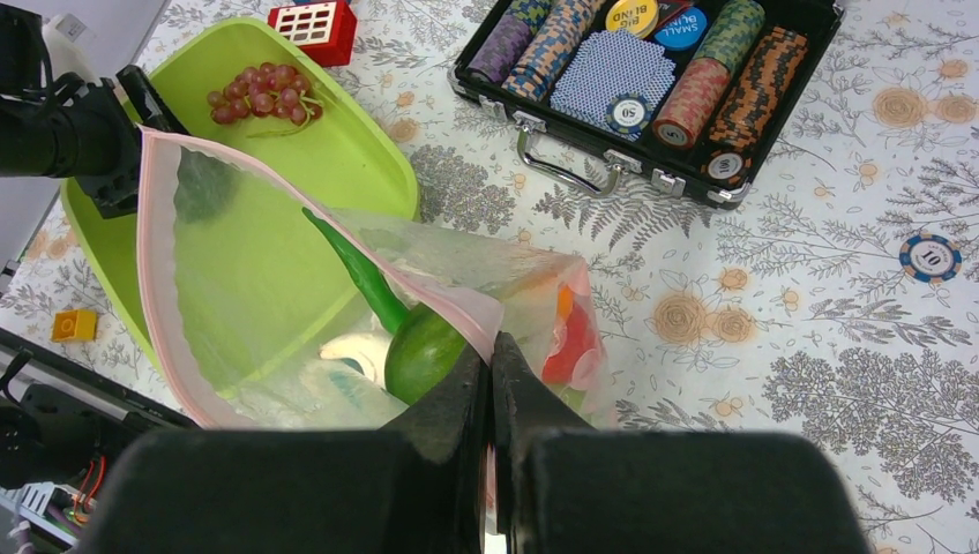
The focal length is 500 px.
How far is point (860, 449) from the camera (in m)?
0.362
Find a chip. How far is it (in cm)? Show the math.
Location: (929, 256)
Opposite edges: (924, 282), (937, 235)
Size in the image = sqrt((937 - 924)**2 + (282 - 235)**2) = 49 px
True size ~ 4.0 cm
Distance from the camera = focal length * true size / size in the image = 500 * 4.0 / 49 = 40.8 cm
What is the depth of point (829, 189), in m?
0.418
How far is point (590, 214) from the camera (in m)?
0.457
